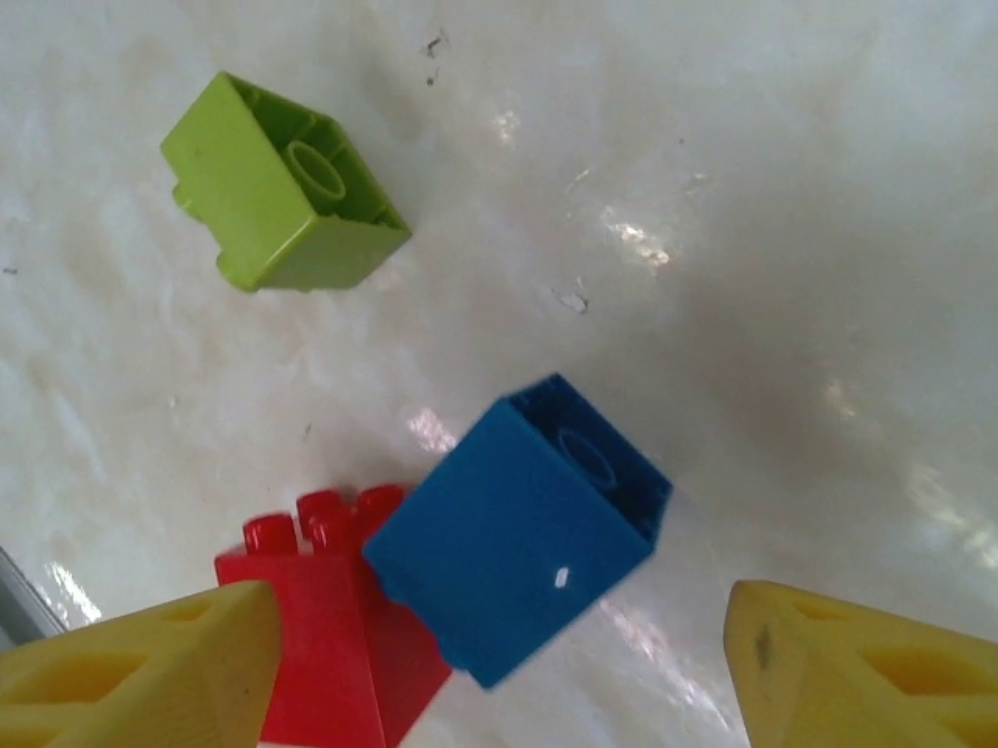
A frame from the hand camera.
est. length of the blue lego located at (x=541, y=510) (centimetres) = 4.8
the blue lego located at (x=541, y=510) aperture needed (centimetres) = 3.1
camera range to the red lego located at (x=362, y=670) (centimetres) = 10.8
